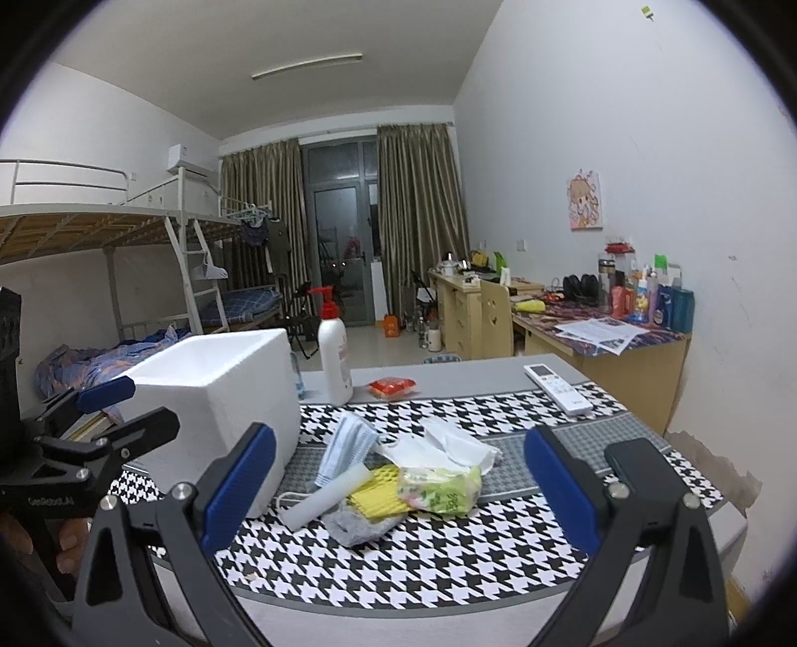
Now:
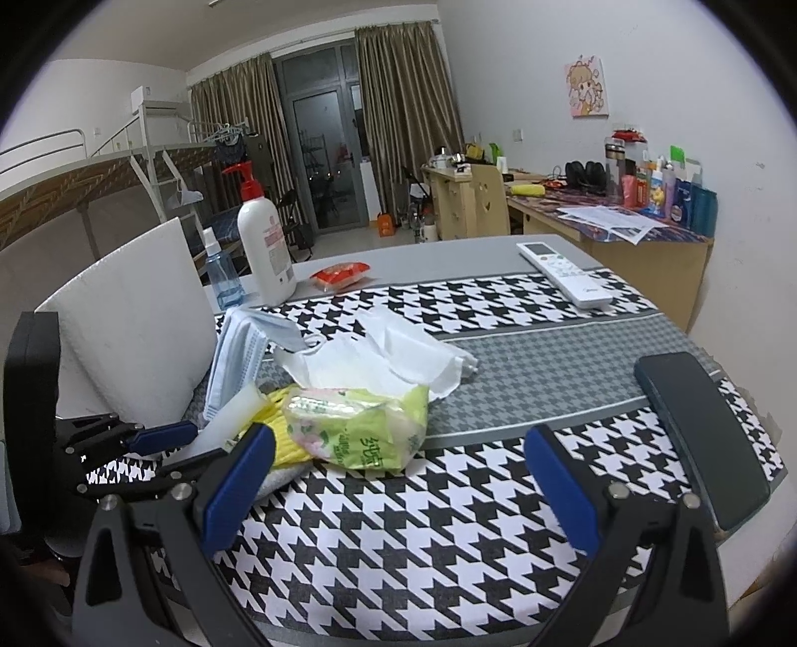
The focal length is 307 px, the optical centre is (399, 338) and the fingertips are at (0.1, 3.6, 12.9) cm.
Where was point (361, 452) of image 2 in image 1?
[447, 502]
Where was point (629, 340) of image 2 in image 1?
[602, 434]
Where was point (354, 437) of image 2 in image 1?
[444, 493]
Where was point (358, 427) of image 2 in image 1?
[448, 487]
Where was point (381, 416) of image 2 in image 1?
[462, 480]
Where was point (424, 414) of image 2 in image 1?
[480, 481]
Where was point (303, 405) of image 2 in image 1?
[412, 476]
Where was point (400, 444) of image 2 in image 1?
[469, 496]
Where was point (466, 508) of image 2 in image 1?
[506, 531]
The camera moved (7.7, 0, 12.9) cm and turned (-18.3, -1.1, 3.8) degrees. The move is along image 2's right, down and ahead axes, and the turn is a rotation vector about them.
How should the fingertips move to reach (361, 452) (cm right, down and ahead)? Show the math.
In image 1: (447, 502)
Lens distortion: too large to triangulate
Depth by eye ≈ 15.8 cm
Right of the camera ≈ -2.1 cm
Down from the camera ≈ 6.2 cm
From the fingertips = (right, down, depth) − fingertips = (-2.1, 6.2, 15.8) − (0.1, 3.6, 12.9) = (-2.2, 2.6, 2.9) cm
Would the fingertips close on that exact spot? no
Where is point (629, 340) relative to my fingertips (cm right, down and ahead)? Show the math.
In image 1: (602, 434)
Lens distortion: too large to triangulate
Depth by eye ≈ 22.9 cm
Right of the camera ≈ 21.8 cm
Down from the camera ≈ 0.1 cm
From the fingertips = (right, down, depth) − fingertips = (21.8, 0.1, 22.9) − (0.1, 3.6, 12.9) = (21.7, -3.5, 10.0) cm
Would the fingertips close on that exact spot? no
